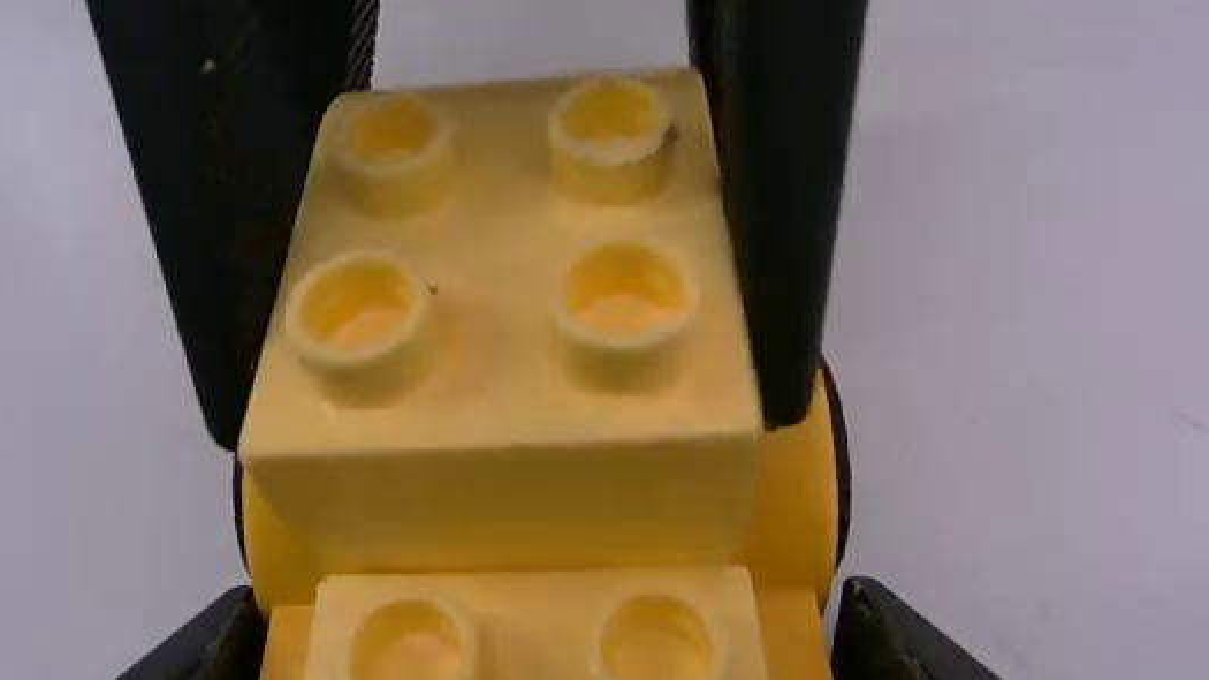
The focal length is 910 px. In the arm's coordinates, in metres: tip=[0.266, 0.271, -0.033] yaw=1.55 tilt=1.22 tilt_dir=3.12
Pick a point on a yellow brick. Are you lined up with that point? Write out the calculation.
Yellow brick: at (505, 252)
Spot straight below the gripper: (557, 637)
Error right in the image: about -0.002 m
Error up in the image: about 0.008 m
Image right, in the arm's axes = (cos(yaw), sin(yaw)) = (cos(1.55), sin(1.55)) = (0.021, 1.000)
Image up, in the arm's axes = (-sin(yaw), cos(yaw)) = (-1.000, 0.021)
Move = error right * image right + error up * image up = -0.002 * (0.021, 1.000) + 0.008 * (-1.000, 0.021) = (-0.008, -0.002) m
New position = tip + move = (0.266, 0.271) + (-0.008, -0.002) = (0.258, 0.269) m
Length of the move = sqrt((-0.008)^2 + (-0.002)^2) = 0.008 m
Lined up (within 0.02 m)? 0.008 < 0.02, so yes
